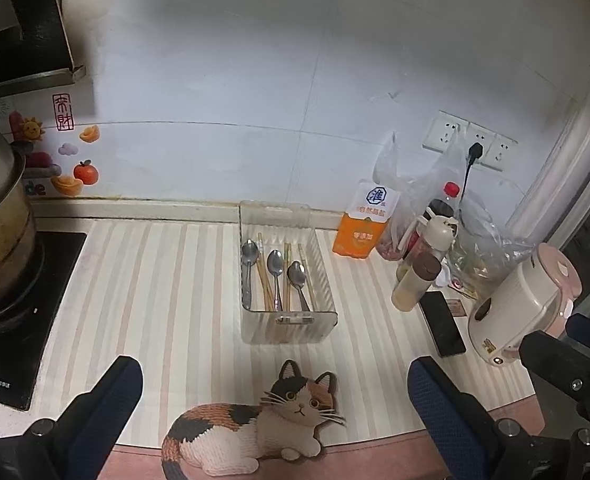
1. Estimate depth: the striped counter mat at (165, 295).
542 mm
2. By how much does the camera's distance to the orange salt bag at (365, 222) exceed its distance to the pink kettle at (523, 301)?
182 mm
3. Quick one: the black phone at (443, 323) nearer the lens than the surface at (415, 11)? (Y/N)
N
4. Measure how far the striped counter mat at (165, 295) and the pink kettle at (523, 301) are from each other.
658 mm
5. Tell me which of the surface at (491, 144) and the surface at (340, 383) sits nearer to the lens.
the surface at (340, 383)
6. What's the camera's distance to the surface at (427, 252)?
578 mm
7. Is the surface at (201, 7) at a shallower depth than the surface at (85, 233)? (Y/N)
Y
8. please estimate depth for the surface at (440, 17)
435 mm
